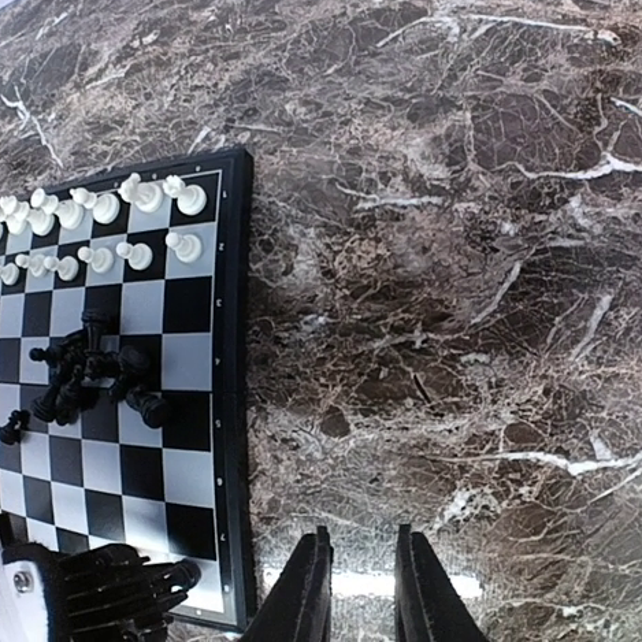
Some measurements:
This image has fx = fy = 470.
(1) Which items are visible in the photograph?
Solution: Chessboard, white and black chess pieces, robotic grippers, marbled surface
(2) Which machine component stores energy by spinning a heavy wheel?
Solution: A flywheel
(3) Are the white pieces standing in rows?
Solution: Yes, the white pieces are arranged in rows.
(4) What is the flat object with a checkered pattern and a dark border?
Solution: It is a chessboard.
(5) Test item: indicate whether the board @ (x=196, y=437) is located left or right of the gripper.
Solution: left
